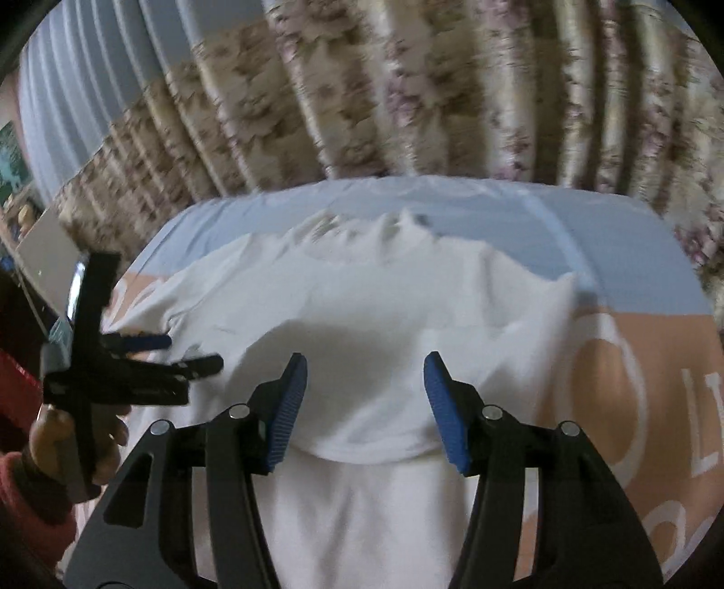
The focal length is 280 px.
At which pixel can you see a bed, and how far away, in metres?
(566, 213), 0.274 metres

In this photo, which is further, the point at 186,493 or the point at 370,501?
the point at 370,501

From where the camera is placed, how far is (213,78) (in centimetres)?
43.3

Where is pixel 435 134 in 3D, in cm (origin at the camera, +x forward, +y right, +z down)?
(47.2, 14.1, -30.1)

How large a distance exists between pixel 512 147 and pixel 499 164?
0.06 metres

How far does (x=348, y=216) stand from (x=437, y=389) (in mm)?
302

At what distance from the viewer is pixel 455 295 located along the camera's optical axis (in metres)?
0.23

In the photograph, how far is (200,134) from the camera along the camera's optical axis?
596mm

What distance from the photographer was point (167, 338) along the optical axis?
9.48 inches

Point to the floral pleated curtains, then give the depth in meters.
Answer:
(407, 91), 0.398 meters

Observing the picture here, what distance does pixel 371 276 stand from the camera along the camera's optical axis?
0.905ft

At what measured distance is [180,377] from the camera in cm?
15.8

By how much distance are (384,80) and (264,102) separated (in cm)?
31.8

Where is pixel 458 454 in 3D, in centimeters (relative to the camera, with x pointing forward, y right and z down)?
(6.9, 2.9, 4.9)

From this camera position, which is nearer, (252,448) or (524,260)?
(252,448)

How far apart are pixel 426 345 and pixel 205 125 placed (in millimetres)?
795

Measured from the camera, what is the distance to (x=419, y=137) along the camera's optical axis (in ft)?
1.52

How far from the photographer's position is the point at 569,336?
184 millimetres

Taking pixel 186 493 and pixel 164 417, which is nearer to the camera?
pixel 186 493
